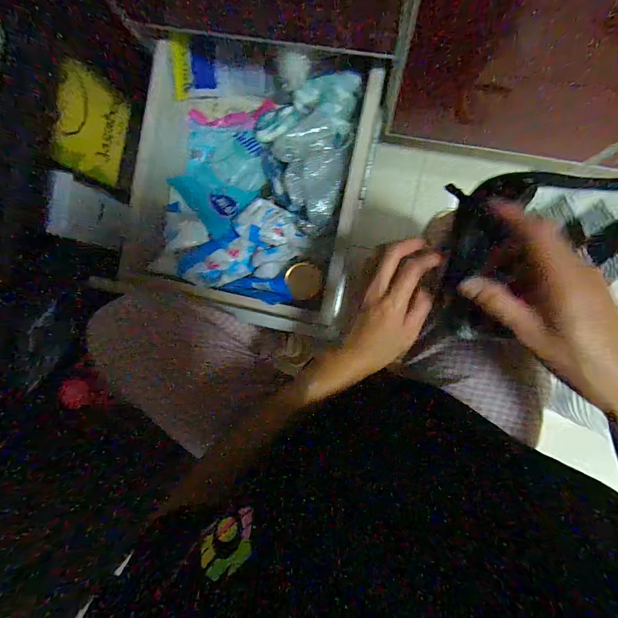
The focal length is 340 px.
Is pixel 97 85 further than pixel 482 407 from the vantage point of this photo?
Yes

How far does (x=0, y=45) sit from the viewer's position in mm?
434

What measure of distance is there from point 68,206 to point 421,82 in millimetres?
706

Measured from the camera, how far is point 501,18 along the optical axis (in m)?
0.57

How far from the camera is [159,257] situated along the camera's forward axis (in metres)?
0.58

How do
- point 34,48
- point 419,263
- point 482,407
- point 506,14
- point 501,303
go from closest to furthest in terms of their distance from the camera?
point 501,303, point 419,263, point 482,407, point 34,48, point 506,14

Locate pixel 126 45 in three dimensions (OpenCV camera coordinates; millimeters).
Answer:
(-336, -485, 620)

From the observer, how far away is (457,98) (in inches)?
26.64

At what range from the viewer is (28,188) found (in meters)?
0.50

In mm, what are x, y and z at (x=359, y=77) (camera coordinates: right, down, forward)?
(83, -382, 554)

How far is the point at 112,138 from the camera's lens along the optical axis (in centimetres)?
68.2

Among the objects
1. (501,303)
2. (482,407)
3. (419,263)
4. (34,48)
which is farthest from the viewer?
(34,48)

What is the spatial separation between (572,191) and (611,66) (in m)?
0.46

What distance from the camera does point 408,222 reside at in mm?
799

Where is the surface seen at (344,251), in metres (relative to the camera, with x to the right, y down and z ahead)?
(0.056, -0.090, 0.531)

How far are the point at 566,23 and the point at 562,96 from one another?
10.5 centimetres

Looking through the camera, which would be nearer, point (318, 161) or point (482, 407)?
point (482, 407)

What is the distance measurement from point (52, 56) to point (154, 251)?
12.74 inches

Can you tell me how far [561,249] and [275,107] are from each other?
1.837 ft

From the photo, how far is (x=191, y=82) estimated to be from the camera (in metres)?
0.63

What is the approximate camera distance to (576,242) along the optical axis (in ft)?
0.88

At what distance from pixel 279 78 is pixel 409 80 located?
27.0 centimetres

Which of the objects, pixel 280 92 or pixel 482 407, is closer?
pixel 482 407
